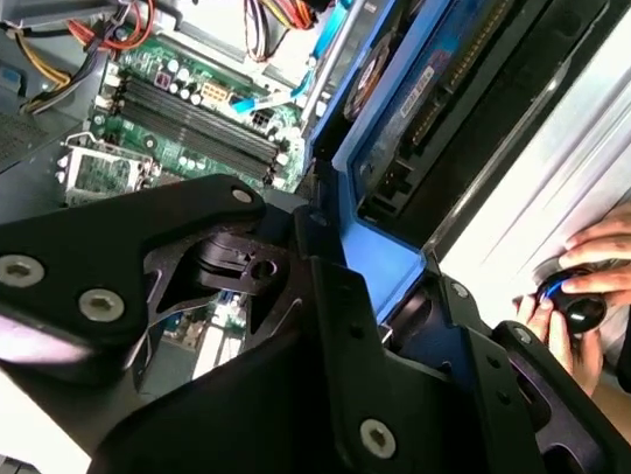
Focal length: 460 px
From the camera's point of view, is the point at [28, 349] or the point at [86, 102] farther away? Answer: the point at [86, 102]
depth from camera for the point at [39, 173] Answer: around 35.5 centimeters
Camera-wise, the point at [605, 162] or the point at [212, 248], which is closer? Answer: the point at [212, 248]
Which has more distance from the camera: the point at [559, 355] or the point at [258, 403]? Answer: the point at [559, 355]
